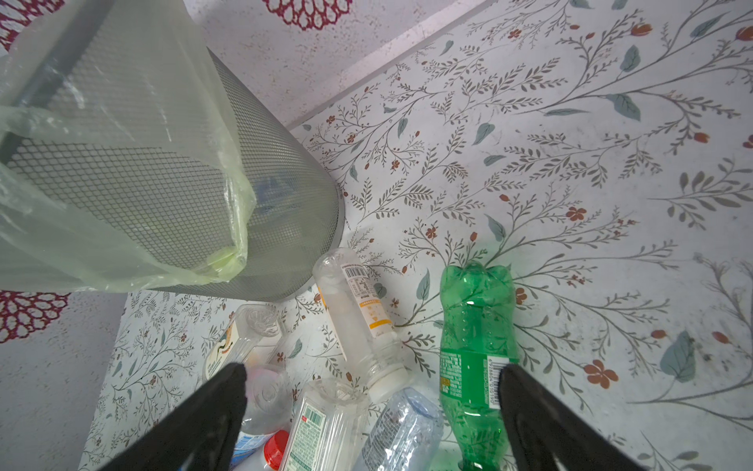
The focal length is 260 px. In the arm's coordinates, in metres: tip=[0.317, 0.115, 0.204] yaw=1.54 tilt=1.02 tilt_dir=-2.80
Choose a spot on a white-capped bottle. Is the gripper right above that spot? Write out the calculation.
White-capped bottle: at (362, 322)
Going straight down, the gripper lands at: (460, 371)
Error right in the image: about -0.089 m
Error up in the image: about 0.039 m
Image right, in the arm's axes = (cos(yaw), sin(yaw)) = (cos(1.54), sin(1.54)) = (0.031, 1.000)
Image up, in the arm's axes = (-sin(yaw), cos(yaw)) = (-1.000, 0.031)
Move = error right * image right + error up * image up = -0.089 * (0.031, 1.000) + 0.039 * (-1.000, 0.031) = (-0.042, -0.088) m
Target = tip + move = (0.317, 0.115) + (-0.042, -0.088) = (0.275, 0.027) m
Length of the move = sqrt((-0.042)^2 + (-0.088)^2) = 0.098 m
Lined up (within 0.02 m)? 0.098 >= 0.02, so no
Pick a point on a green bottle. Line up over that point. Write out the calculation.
Green bottle: at (477, 291)
Going straight down, the gripper lands at: (460, 371)
Error right in the image: about 0.020 m
Error up in the image: about 0.054 m
Image right, in the arm's axes = (cos(yaw), sin(yaw)) = (cos(1.54), sin(1.54)) = (0.031, 1.000)
Image up, in the arm's axes = (-sin(yaw), cos(yaw)) = (-1.000, 0.031)
Move = error right * image right + error up * image up = 0.020 * (0.031, 1.000) + 0.054 * (-1.000, 0.031) = (-0.053, 0.022) m
Target = tip + move = (0.317, 0.115) + (-0.053, 0.022) = (0.264, 0.137) m
Length of the move = sqrt((-0.053)^2 + 0.022^2) = 0.057 m
Lined up to begin with (within 0.02 m)? 0.057 >= 0.02, so no
